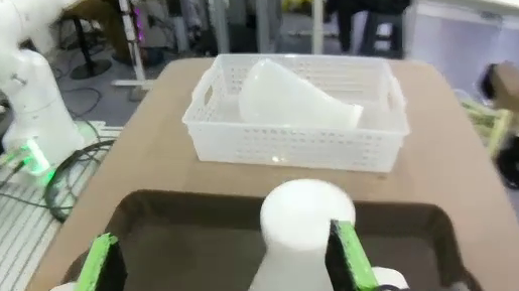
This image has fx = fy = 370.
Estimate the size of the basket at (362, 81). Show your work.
True span ≈ 28.8 cm
Edge pixels: (190, 103), (407, 117)
Span in pixels = √((407 - 190)² + (117 - 103)²) = 217 px
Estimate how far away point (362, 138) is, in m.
0.417
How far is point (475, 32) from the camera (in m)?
2.894
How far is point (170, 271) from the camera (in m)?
0.376
